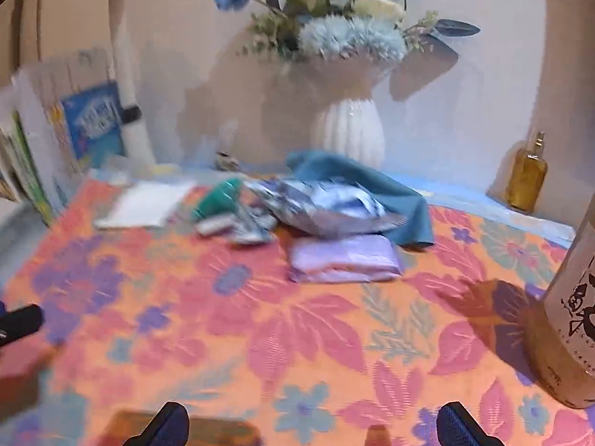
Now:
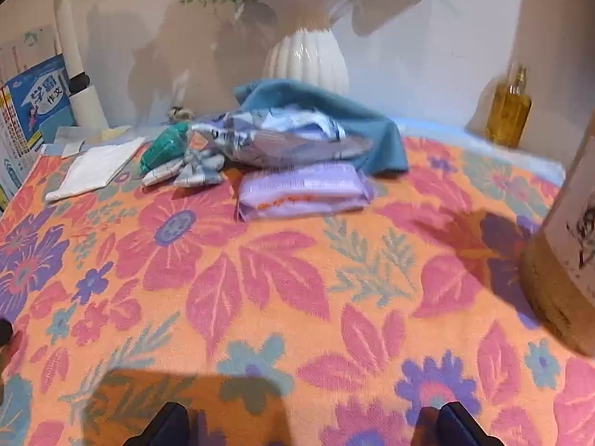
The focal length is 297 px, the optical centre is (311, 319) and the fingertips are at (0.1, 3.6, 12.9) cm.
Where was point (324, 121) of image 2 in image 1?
[366, 198]
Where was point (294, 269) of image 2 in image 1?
[337, 329]
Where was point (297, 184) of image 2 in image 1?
[341, 255]
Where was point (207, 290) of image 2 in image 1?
[264, 340]
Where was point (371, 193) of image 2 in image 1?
[402, 267]
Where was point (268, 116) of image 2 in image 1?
[318, 188]
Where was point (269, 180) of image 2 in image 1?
[317, 249]
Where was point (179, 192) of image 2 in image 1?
[234, 247]
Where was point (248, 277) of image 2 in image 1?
[299, 332]
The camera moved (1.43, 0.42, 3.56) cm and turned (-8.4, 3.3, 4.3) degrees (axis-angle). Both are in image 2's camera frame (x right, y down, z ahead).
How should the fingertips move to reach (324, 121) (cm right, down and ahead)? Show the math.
Same point in image 1: (366, 198)
Lens distortion: too large to triangulate
Estimated depth ≈ 16.8 cm
Right of the camera ≈ 0.9 cm
Down from the camera ≈ -13.4 cm
From the fingertips = (right, down, depth) - fingertips = (0.9, -13.4, 16.8) - (0.1, 3.6, 12.9) = (0.8, -17.0, 3.9) cm
Between the fingers? no
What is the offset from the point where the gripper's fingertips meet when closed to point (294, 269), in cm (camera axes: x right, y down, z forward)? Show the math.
Same point in image 1: (337, 329)
Lens distortion: small
Without the rotation = (337, 329) rotated by (8.4, -3.3, -4.3) degrees = (319, 284)
Parallax in x = 319 - 294 = 25 px
Pixels from centre = 319 - 311 = 8 px
Depth = (focal length * move right - pixels from centre * move ahead) / parallax = (297 * 1.43 - 8 * 3.56) / 25 = (424.71 - 28.48) / 25 = 396.23 / 25 = 15.8 cm
Right of the camera = (x - centre x) * depth / focal length = (294 - 311) * 15.8 / 297 = -0.9 cm
Down from the camera = (y - centre y) * depth / focal length = (269 - 319) * 15.8 / 297 = -2.7 cm
From the fingertips = (right, down, depth) - fingertips = (-0.9, -2.7, 15.8) - (0.1, 3.6, 12.9) = (-1.0, -6.3, 2.9) cm
Between the fingers? no
